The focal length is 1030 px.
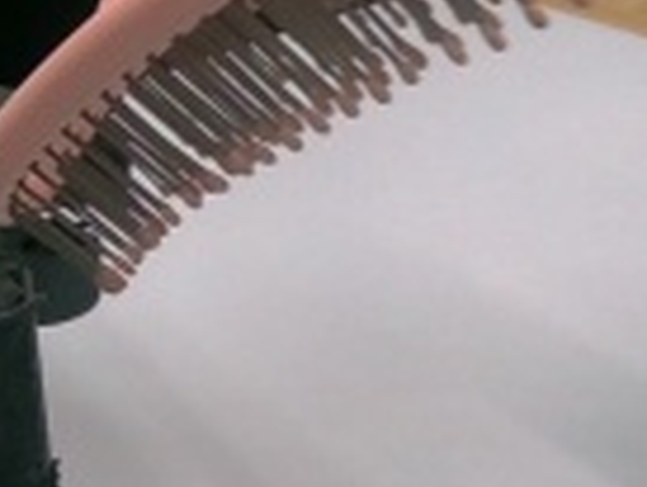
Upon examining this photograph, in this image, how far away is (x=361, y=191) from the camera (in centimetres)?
40.6

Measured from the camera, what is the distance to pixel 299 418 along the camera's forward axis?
292mm

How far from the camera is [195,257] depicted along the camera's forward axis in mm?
378

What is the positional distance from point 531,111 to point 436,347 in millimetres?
176

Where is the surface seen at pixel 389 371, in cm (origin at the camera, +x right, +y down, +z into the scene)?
(2.0, 3.8, 30.4)

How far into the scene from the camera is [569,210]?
1.224ft

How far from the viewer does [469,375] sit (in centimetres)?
29.8

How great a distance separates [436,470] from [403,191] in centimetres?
15.7

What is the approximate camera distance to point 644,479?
0.252m

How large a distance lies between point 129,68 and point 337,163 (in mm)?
297

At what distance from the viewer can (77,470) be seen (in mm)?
286

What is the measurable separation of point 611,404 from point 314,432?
82 millimetres

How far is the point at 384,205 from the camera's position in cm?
39.3

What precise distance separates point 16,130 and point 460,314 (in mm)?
202

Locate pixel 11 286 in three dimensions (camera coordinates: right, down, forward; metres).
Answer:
(-0.026, 0.004, 0.089)

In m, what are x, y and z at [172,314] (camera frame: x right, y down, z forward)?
(-0.049, 0.023, 0.347)

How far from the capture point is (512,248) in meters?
0.355
